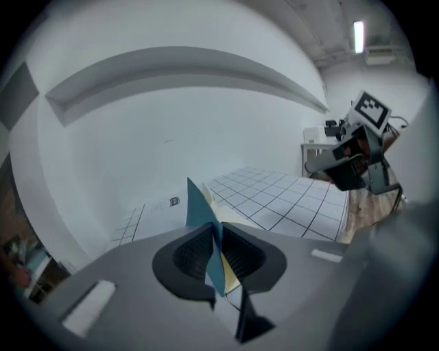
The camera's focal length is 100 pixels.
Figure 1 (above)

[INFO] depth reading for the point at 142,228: 285 mm.
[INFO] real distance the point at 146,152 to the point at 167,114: 215 mm.
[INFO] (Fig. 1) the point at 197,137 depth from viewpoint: 538 mm.
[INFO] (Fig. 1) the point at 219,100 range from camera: 552 mm.
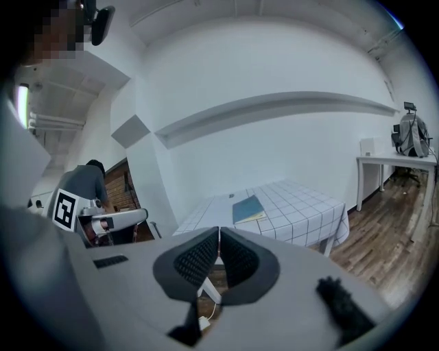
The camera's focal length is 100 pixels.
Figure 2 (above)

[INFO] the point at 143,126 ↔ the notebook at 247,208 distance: 977 mm.
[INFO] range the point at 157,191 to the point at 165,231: 412 mm.
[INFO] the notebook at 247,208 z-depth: 507 mm.
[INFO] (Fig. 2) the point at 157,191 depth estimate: 798 mm.
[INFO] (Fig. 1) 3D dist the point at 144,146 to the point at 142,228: 358 mm.
